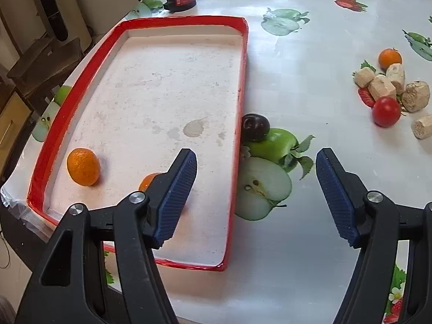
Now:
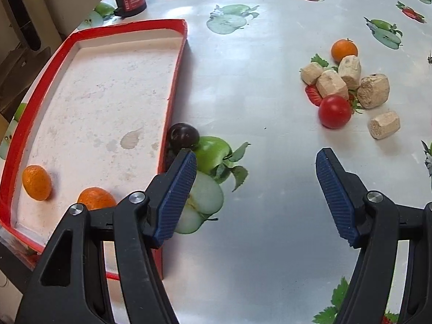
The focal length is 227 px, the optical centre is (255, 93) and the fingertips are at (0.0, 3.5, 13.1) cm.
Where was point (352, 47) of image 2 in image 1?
[397, 56]
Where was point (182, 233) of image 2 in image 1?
[250, 219]
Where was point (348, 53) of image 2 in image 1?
[394, 61]
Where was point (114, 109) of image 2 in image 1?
[174, 98]
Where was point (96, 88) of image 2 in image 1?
[151, 76]
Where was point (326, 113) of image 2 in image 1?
[380, 112]
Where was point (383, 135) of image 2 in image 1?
[425, 135]
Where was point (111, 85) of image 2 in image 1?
[169, 75]
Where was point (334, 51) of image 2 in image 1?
[381, 59]
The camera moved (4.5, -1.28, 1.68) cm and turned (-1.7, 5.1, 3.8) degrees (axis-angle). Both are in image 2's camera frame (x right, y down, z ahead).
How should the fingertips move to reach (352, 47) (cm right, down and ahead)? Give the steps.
Match in image 1: (397, 56)
Lens distortion: too large to triangulate
Depth by eye ≈ 25.5 cm
Right of the camera ≈ 11.8 cm
Down from the camera ≈ -5.6 cm
Offset = (right, down, depth) − fingertips = (11.8, -5.6, 25.5) − (0.0, 3.5, 13.1) = (11.8, -9.1, 12.4) cm
Between the fingers? no
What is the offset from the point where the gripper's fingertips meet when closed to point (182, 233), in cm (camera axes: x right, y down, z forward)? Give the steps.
Match in image 1: (250, 219)
Lens distortion: too large to triangulate
Depth by eye ≈ 14.5 cm
Right of the camera ≈ -5.7 cm
Down from the camera ≈ 10.9 cm
Offset = (right, down, depth) − fingertips = (-5.7, 10.9, 14.5) − (0.0, 3.5, 13.1) = (-5.7, 7.4, 1.4) cm
Between the fingers? no
